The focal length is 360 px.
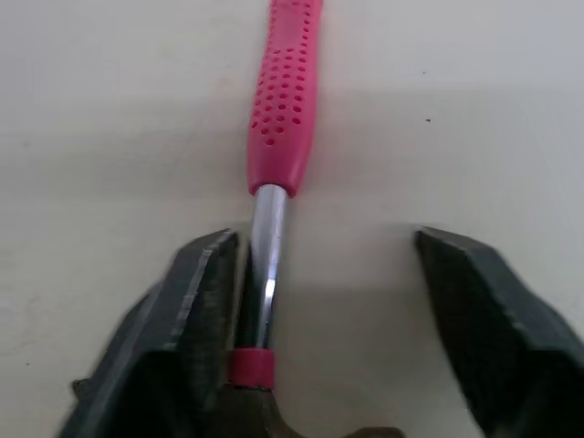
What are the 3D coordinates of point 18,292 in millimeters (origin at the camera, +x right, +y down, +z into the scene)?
(-87, 24, 112)

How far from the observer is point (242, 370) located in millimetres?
82

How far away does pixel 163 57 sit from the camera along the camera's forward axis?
0.512 feet

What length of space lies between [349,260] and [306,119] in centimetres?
4.9

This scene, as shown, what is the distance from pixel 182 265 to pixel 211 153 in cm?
6.4

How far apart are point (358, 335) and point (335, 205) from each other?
0.133 feet

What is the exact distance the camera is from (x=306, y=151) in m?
0.115

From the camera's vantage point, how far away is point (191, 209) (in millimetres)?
116

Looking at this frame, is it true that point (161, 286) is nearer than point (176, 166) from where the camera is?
Yes

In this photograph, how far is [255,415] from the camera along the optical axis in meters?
0.077

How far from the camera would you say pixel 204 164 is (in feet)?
0.410

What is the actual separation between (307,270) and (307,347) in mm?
22

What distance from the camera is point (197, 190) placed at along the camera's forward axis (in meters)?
0.120

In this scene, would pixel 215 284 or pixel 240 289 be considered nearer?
pixel 215 284

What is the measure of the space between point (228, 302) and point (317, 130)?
0.071 m

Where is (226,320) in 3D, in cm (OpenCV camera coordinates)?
(-1.5, 2.4, 8.5)

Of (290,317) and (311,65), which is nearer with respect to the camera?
(290,317)

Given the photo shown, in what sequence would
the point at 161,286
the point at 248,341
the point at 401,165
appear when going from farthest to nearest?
the point at 401,165
the point at 248,341
the point at 161,286

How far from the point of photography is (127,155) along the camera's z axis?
0.132 m

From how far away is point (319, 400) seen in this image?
86mm

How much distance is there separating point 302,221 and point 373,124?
4.7 cm

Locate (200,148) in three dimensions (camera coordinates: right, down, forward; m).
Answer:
(-0.033, -0.026, 0.129)

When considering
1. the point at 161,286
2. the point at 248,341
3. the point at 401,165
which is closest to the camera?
the point at 161,286
